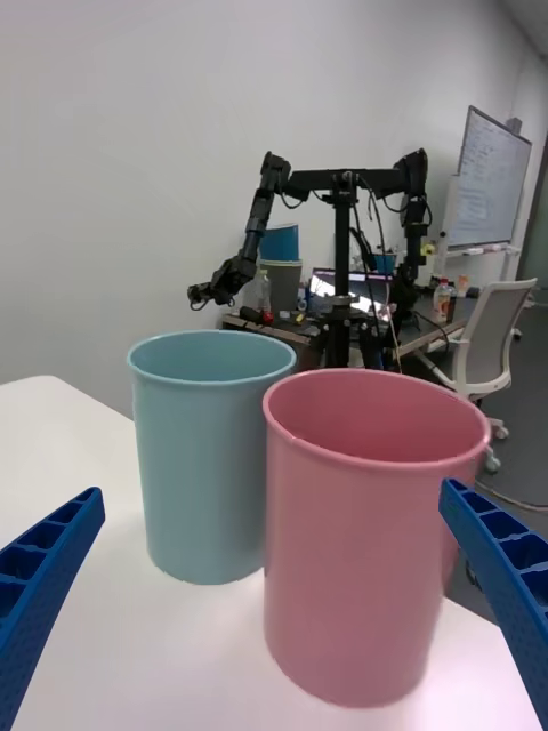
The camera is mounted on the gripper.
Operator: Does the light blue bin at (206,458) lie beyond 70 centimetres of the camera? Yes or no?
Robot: No.
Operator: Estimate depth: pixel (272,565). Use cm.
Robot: 34.6 centimetres.
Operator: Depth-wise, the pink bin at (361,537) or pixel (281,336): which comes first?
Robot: The pink bin at (361,537).
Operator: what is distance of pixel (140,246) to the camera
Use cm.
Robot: 164.1 centimetres.
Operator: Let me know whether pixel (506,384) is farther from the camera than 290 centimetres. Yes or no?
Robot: No.
